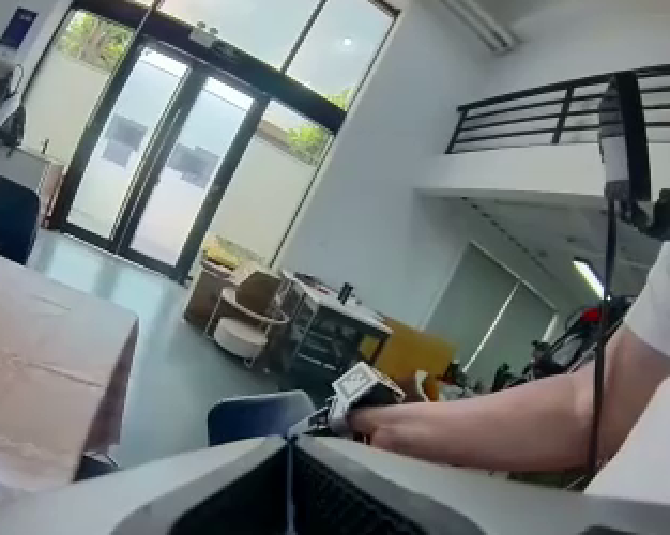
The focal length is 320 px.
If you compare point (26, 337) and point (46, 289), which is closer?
point (26, 337)

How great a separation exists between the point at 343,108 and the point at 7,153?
381.7 centimetres

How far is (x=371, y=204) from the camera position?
4.034 metres

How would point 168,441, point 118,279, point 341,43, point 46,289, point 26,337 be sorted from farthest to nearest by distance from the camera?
point 341,43 → point 118,279 → point 168,441 → point 46,289 → point 26,337

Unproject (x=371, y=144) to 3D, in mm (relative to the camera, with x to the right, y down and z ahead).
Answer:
(463, -1510, 3874)

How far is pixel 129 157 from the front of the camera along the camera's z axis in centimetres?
313.3

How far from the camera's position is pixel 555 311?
18.347 ft

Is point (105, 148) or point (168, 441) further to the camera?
point (105, 148)

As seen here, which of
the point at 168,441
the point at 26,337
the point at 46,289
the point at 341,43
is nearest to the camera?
the point at 26,337

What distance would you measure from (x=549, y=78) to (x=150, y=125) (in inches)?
174.58

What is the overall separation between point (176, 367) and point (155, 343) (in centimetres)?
29.5

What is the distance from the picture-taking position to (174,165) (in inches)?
132.16

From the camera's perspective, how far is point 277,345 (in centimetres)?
283.5

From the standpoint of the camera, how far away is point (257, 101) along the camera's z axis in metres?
3.528

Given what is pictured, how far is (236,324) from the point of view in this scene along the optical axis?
2720 millimetres

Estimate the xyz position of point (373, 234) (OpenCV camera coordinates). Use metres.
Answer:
(0.492, -0.423, 4.127)

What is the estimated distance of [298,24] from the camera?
346.3 cm

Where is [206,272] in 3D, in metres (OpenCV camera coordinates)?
(-1.153, 0.043, 2.759)

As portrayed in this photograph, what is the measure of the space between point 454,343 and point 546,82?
12.251 ft

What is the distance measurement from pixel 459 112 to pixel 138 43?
410.8 centimetres

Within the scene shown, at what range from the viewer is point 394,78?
149.65 inches

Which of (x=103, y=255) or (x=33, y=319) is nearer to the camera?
(x=33, y=319)

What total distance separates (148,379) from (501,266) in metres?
5.008
